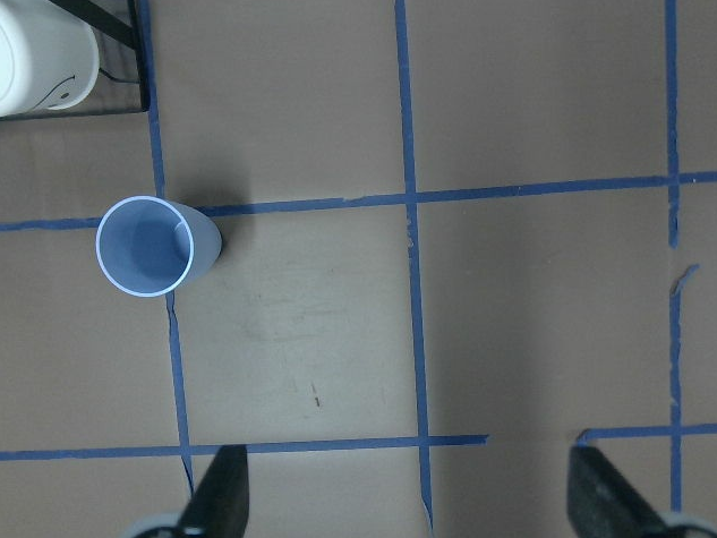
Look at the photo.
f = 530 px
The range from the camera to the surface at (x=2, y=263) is 20.8 inches.
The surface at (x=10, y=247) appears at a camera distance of 20.7 inches.
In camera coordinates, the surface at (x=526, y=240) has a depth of 19.4 inches.
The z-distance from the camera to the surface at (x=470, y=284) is 19.6 inches.
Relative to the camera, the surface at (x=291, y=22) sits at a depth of 19.3 inches.
